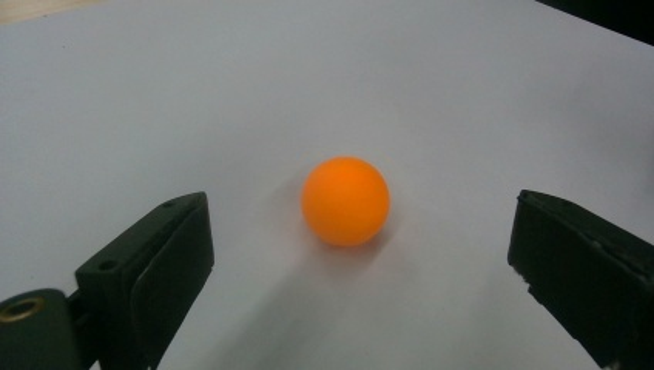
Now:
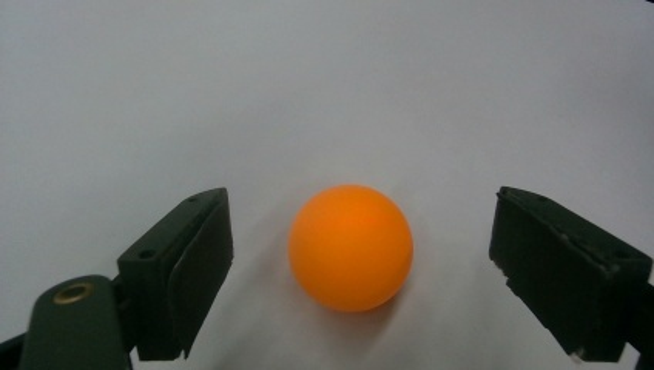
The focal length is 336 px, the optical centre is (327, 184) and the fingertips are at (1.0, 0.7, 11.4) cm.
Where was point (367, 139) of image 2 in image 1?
[361, 131]
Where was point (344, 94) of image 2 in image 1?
[343, 97]
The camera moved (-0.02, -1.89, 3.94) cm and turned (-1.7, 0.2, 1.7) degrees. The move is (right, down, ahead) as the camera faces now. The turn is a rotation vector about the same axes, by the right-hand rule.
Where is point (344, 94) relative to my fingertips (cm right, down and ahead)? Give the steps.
In image 1: (343, 97)
Lens distortion: small
With the camera's turn undone = (343, 97) rotated by (1.7, -0.2, -1.7) degrees = (339, 86)
Disparity in y = 86 - 94 = -8 px, too small to triangulate
Estimated depth ~ 18.4 cm
Right of the camera = (x - centre x) * depth / focal length = (344 - 327) * 18.4 / 336 = 0.9 cm
Down from the camera = (y - centre y) * depth / focal length = (94 - 184) * 18.4 / 336 = -4.9 cm
From the fingertips = (right, down, depth) - fingertips = (0.9, -4.9, 18.4) - (1.0, 0.7, 11.4) = (-0.1, -5.6, 7.0) cm
Between the fingers? no
